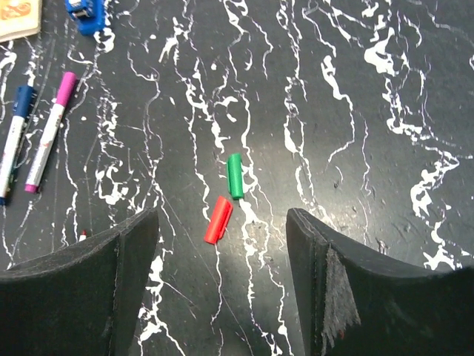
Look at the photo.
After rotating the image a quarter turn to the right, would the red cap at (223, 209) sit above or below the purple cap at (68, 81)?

below

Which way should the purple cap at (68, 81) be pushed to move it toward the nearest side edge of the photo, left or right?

left

